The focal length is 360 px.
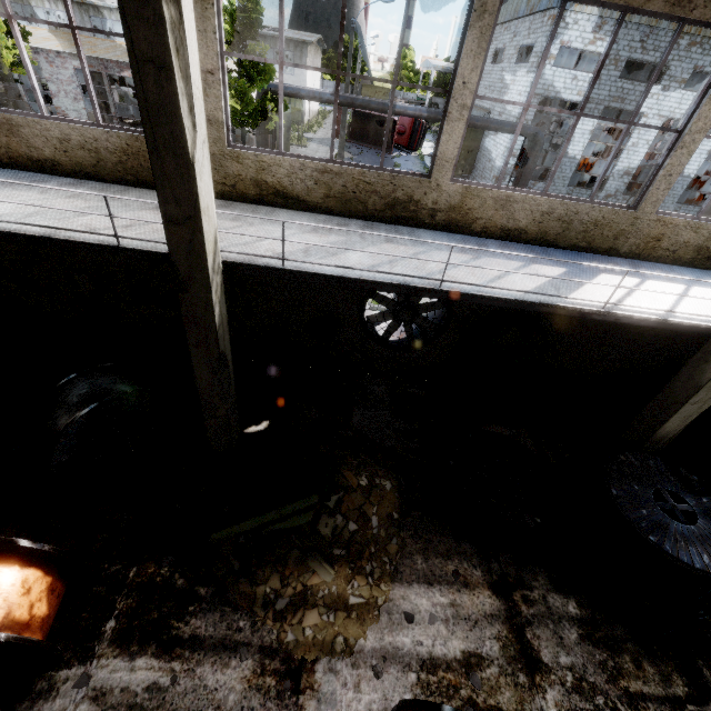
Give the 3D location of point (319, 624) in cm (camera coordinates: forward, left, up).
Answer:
(526, 53, -398)

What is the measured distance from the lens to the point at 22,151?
255 inches

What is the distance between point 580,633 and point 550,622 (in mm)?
464

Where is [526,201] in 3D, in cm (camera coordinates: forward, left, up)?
(682, -327, 295)

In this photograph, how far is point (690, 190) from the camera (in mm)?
27531

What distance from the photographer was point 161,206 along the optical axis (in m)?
4.04

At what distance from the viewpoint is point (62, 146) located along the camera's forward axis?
21.0 feet

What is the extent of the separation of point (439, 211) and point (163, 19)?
5118 millimetres

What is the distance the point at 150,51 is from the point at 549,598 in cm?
895

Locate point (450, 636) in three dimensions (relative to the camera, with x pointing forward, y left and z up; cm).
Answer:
(538, -144, -425)

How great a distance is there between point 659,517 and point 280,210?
8210 millimetres

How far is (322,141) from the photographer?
38000 mm

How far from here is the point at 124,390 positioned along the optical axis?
5586mm

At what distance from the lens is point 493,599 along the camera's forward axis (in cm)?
585

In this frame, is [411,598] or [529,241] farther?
[529,241]

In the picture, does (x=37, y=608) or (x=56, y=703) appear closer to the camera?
(x=37, y=608)

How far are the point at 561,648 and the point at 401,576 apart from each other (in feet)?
8.43

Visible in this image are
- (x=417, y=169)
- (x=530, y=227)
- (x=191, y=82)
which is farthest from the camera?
(x=417, y=169)

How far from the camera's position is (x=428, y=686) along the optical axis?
16.1 feet

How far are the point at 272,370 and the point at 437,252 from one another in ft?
15.2

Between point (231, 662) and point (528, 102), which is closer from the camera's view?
point (231, 662)

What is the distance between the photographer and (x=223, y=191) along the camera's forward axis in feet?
22.4

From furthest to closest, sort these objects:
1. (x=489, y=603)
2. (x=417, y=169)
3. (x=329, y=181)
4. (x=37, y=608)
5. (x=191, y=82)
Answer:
(x=417, y=169), (x=329, y=181), (x=489, y=603), (x=37, y=608), (x=191, y=82)
